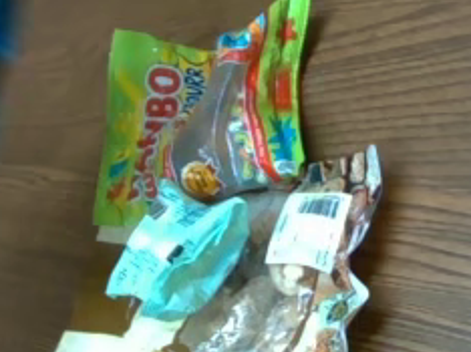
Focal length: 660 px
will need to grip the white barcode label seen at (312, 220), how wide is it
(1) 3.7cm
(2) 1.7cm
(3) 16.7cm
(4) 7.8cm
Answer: (1) 3.7cm
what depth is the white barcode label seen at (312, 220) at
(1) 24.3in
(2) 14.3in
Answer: (2) 14.3in
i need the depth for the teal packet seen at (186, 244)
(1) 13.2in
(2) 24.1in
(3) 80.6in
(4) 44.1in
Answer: (1) 13.2in
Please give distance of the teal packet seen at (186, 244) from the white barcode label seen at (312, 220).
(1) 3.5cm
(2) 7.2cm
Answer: (2) 7.2cm
